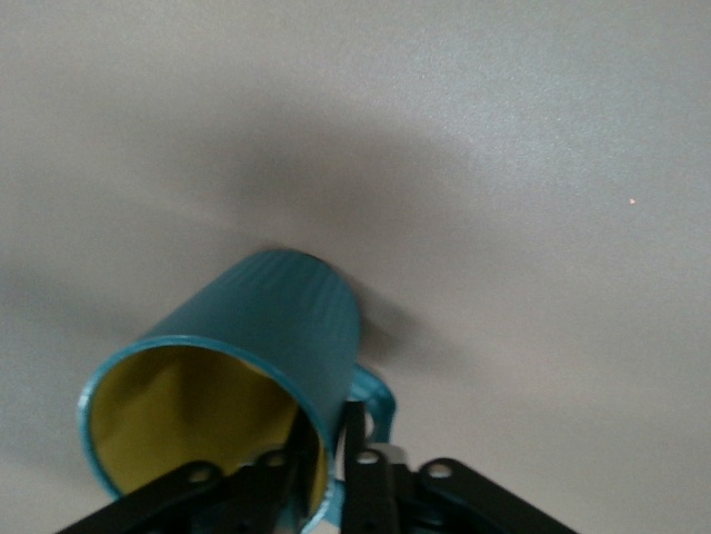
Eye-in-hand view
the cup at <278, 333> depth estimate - 13.0 cm
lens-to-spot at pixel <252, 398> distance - 20.0 cm
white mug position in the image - No white mug visible
